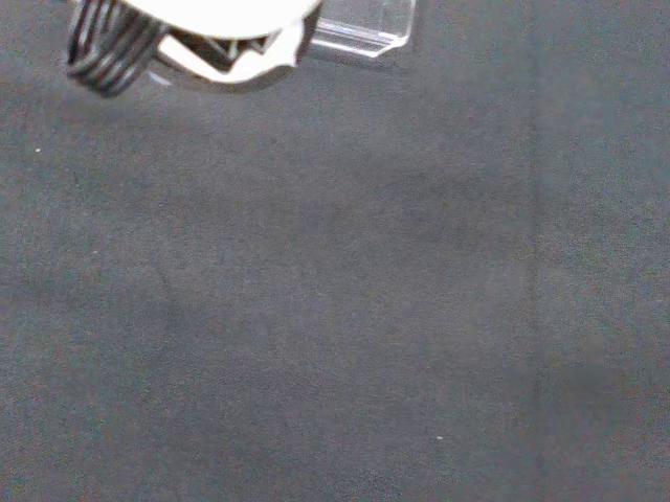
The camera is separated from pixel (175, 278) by 21 cm.
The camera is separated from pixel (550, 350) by 21 cm.
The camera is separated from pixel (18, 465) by 17 cm.
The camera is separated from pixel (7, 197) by 21 cm.
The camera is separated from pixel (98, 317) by 20 cm.
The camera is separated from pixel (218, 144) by 24 cm.
